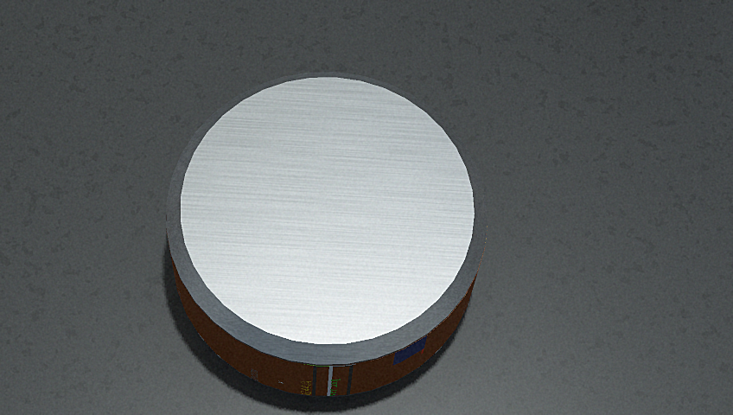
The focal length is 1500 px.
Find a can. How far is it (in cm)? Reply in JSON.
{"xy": [326, 233], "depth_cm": 39.0}
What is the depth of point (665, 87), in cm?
45.3
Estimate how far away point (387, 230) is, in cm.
39.1
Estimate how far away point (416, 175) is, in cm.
39.8
